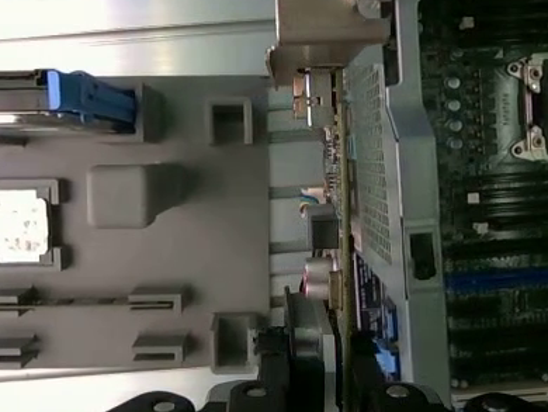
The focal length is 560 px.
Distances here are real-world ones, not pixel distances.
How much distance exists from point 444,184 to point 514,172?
0.050 metres

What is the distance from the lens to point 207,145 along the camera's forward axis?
39.0cm

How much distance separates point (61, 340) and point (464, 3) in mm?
366

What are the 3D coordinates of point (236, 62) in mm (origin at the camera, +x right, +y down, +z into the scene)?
(-26, -102, 389)

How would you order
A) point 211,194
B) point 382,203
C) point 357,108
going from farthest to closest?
point 211,194, point 357,108, point 382,203

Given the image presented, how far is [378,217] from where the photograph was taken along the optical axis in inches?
11.06

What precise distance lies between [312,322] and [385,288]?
0.473 ft

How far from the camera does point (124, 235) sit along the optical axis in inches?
15.58

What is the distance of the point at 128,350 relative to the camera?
40.2cm

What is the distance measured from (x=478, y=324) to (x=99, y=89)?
11.55 inches

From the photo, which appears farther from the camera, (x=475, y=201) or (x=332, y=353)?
(x=475, y=201)

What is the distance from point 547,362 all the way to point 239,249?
0.232m

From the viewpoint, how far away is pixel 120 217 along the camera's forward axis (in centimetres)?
25.4

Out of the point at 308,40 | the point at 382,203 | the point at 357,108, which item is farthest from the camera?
the point at 357,108

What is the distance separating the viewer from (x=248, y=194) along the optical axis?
0.395 metres

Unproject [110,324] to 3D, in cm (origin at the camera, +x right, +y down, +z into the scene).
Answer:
(-11.7, 8.4, 40.1)

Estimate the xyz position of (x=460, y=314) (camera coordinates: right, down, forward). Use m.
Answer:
(0.131, 0.076, 0.388)

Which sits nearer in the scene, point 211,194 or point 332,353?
point 332,353

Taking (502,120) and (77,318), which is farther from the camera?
(77,318)

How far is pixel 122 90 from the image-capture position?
1.104ft

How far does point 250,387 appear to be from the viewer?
0.115 metres

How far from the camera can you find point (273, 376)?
4.75 inches

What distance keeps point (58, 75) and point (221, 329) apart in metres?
0.218
